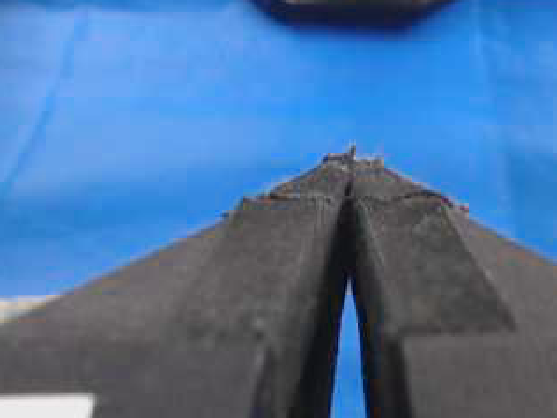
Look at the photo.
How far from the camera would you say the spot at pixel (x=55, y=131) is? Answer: 25.8 inches
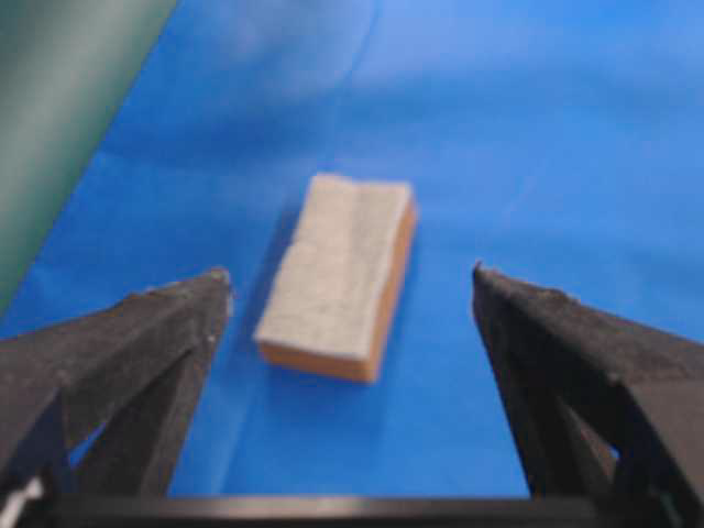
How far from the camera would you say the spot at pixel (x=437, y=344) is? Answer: 14.1 inches
